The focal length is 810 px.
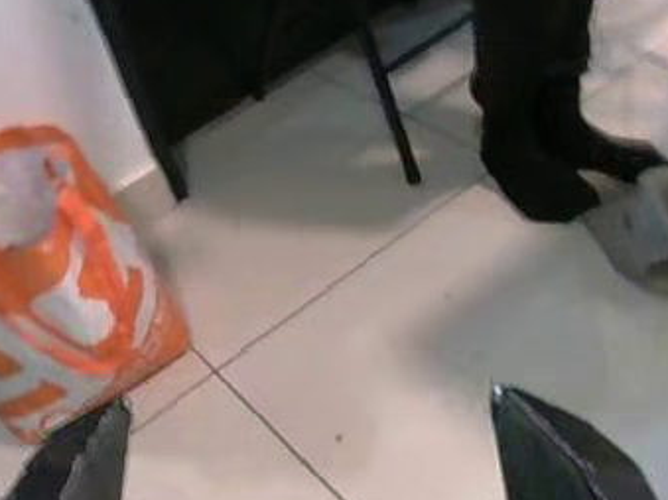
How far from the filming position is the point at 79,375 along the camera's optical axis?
938 millimetres

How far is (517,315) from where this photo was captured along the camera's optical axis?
101.8 cm

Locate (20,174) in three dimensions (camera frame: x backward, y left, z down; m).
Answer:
(-1.006, 0.401, -0.098)

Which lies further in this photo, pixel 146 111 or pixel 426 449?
pixel 146 111

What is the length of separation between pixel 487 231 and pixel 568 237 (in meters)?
0.103

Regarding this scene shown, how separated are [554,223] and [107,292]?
60.2 centimetres

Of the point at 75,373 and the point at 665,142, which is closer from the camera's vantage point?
the point at 75,373

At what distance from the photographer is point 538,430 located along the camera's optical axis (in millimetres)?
98

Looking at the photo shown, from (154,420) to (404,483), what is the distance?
1.084ft

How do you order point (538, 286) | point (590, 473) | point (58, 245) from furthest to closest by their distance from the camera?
point (538, 286)
point (58, 245)
point (590, 473)

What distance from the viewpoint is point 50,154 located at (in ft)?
3.076

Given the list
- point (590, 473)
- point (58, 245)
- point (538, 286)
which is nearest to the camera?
point (590, 473)

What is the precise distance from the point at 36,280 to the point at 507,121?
64.7cm

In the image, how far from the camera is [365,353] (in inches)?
40.02

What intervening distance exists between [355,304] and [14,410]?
45.6 centimetres

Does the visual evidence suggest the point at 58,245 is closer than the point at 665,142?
Yes

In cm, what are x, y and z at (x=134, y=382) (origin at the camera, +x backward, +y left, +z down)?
(-101.9, 25.9, 17.2)

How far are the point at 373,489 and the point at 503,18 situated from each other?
55.8cm

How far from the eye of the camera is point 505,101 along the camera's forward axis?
1084 mm

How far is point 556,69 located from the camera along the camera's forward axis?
1114 mm

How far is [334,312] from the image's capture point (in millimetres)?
1069

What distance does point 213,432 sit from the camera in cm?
97.2

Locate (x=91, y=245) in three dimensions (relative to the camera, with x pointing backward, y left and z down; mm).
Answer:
(-880, 271, -6)
